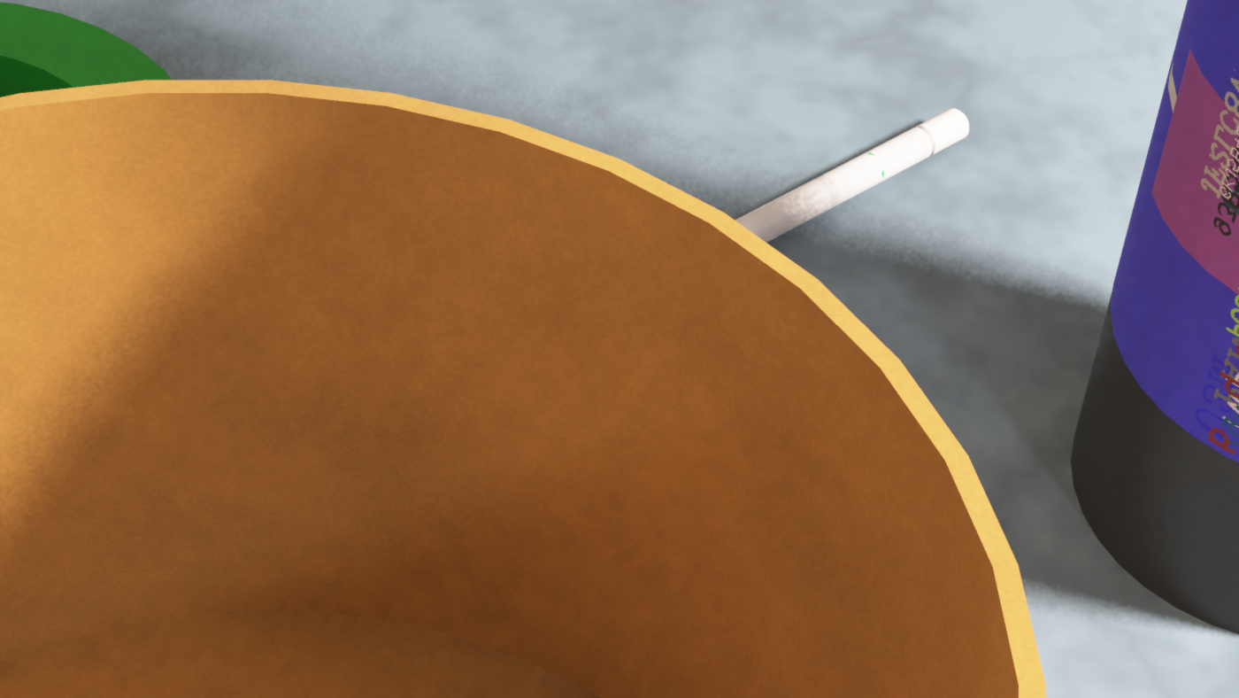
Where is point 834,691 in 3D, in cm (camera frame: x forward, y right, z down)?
(31.8, 3.1, 4.9)

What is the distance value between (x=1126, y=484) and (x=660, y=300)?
125mm

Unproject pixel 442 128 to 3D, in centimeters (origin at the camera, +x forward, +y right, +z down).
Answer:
(31.3, -2.5, -3.1)

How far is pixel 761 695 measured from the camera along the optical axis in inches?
13.42

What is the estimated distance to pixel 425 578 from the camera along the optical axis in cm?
37.9

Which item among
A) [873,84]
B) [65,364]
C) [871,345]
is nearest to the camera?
[871,345]

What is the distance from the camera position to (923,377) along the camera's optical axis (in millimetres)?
443

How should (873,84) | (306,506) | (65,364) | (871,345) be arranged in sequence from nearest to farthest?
1. (871,345)
2. (65,364)
3. (306,506)
4. (873,84)

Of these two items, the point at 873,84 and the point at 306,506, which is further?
the point at 873,84

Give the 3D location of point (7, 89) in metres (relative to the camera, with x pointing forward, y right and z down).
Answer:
(0.433, -0.118, -0.050)

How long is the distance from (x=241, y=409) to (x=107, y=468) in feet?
0.080

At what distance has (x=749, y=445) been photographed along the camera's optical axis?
0.315 m

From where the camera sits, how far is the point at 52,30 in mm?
434

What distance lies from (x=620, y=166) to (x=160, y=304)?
80 millimetres

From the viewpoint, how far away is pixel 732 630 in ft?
1.117

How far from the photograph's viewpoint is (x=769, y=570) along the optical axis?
32.4 centimetres

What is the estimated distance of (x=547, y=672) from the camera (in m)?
0.382

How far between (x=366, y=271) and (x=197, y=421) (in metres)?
0.044

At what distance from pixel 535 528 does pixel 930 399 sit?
0.110 meters

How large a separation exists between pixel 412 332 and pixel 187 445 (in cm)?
4.7

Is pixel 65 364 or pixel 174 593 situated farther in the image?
pixel 174 593

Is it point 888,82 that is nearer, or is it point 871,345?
point 871,345

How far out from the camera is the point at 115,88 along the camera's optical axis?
0.314 m
